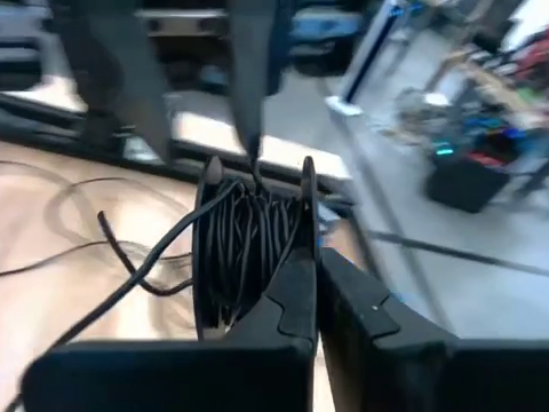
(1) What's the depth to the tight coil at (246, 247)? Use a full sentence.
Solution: The tight coil at (246, 247) lies at roughly 11 centimetres from the camera.
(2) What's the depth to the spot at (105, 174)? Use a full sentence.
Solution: The spot at (105, 174) lies at roughly 45 centimetres from the camera.
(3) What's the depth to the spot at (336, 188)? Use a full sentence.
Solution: The spot at (336, 188) lies at roughly 60 centimetres from the camera.
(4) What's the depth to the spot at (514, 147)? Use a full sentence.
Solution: The spot at (514, 147) lies at roughly 279 centimetres from the camera.
